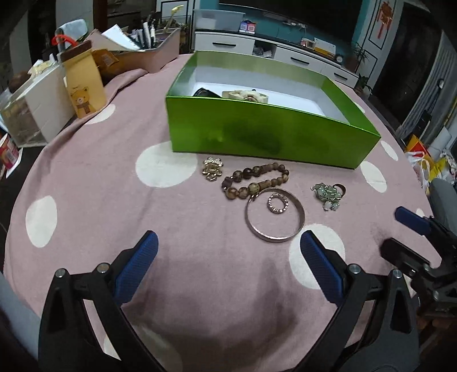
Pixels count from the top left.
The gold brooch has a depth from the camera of 18 centimetres.
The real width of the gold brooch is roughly 2 centimetres.
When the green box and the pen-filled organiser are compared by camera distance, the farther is the pen-filled organiser.
